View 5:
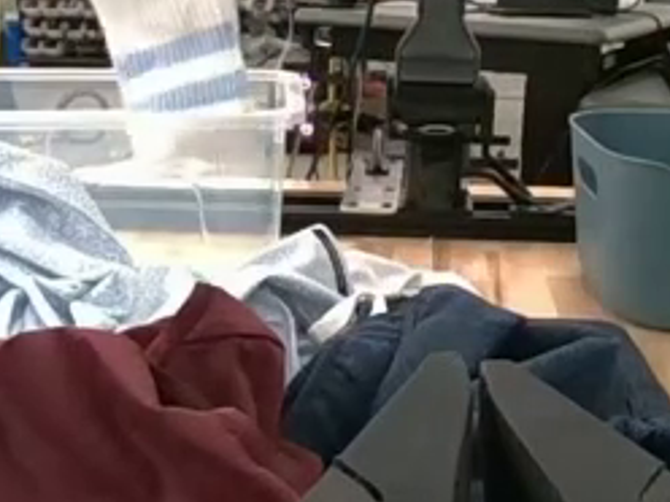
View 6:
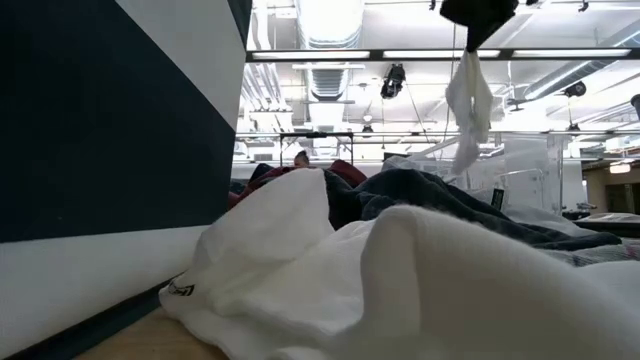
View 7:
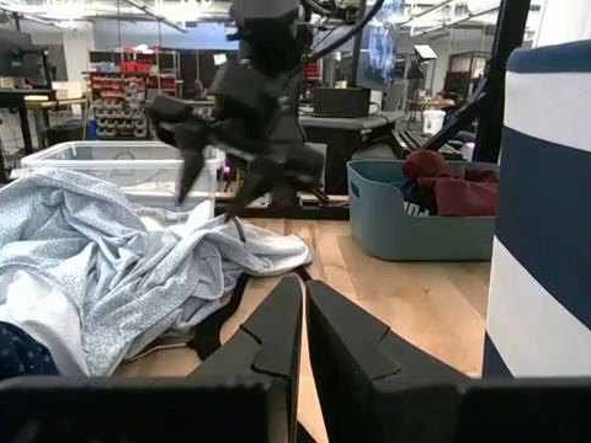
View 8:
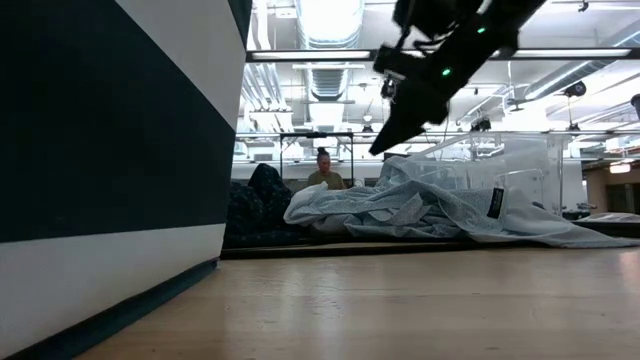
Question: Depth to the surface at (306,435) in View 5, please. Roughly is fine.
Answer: 38 centimeters

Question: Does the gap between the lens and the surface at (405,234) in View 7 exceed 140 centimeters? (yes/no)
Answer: no

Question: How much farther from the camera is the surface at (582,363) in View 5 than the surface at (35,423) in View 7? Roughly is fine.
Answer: 33 centimeters

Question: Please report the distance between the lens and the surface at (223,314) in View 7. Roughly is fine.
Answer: 45 centimeters

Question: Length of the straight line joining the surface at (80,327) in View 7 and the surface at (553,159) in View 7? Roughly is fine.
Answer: 34 centimeters

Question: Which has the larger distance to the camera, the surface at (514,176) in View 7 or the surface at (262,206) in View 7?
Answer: the surface at (262,206) in View 7

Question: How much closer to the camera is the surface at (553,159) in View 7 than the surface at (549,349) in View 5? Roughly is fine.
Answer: 20 centimeters

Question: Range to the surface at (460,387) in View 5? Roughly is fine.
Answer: 10 centimeters

